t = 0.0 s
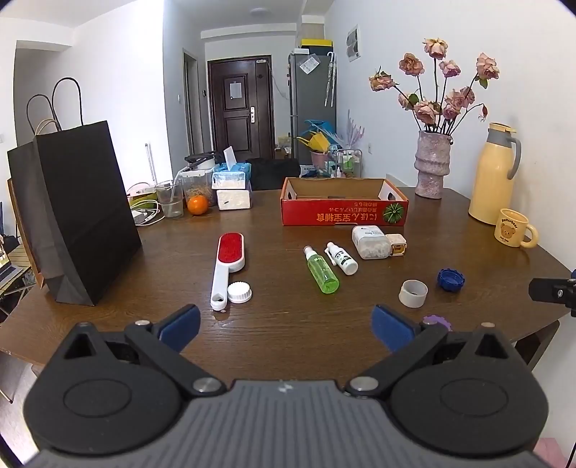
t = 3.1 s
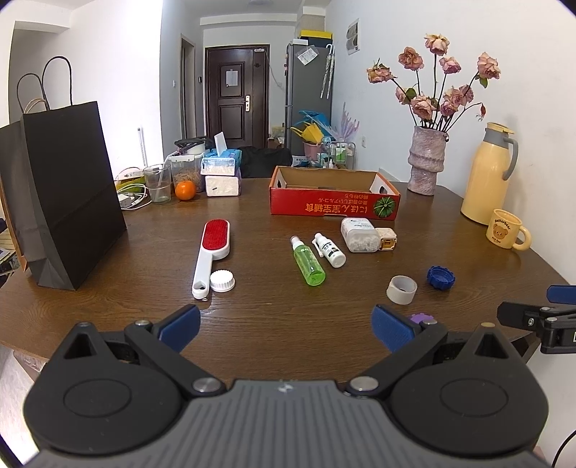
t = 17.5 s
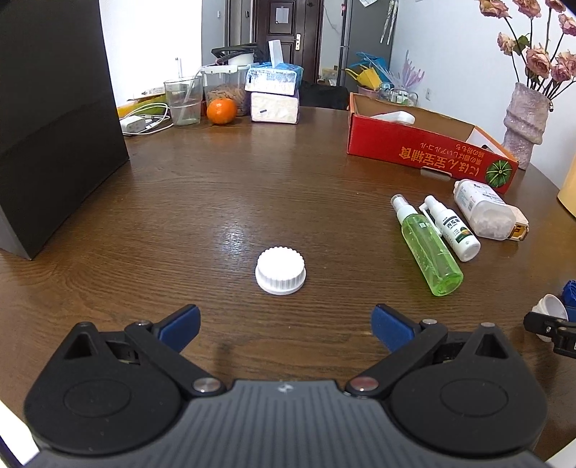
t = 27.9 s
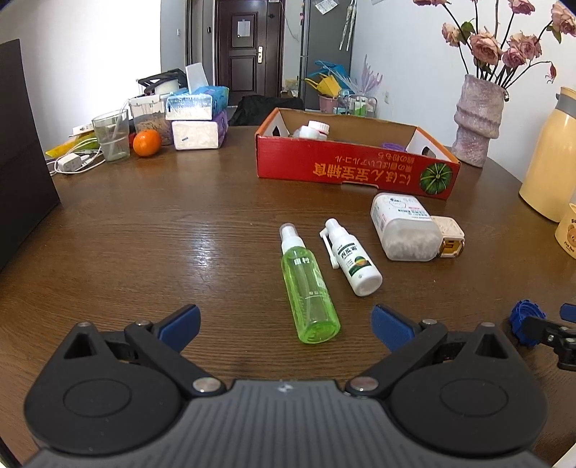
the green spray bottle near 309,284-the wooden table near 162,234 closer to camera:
The green spray bottle
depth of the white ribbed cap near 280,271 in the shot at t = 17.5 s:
20.6 cm
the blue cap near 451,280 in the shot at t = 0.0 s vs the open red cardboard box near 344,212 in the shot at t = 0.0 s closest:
The blue cap
